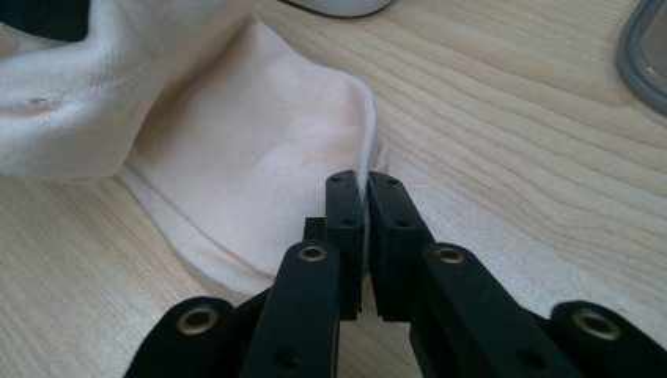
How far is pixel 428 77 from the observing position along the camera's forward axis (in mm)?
148

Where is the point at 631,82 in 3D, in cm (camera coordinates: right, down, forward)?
(12.1, -4.3, 13.7)

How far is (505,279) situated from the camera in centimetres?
10.6

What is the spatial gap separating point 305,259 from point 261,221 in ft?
0.131

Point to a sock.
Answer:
(364, 178)

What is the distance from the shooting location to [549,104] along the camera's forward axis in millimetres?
137

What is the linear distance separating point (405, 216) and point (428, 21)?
0.131 m

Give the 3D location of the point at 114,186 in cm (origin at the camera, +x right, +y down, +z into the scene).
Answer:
(-8.4, -0.1, 13.0)

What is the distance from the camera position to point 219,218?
10.6 centimetres

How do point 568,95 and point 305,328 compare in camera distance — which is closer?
point 305,328

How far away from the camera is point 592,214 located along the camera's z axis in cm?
11.4

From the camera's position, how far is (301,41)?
0.540 ft

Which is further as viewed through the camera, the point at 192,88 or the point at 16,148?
the point at 192,88

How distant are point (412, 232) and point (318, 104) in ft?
0.237

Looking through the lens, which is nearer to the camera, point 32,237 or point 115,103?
point 115,103

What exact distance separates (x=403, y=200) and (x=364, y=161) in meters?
0.028

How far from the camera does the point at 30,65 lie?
0.273 feet

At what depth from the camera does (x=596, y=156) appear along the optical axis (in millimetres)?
124
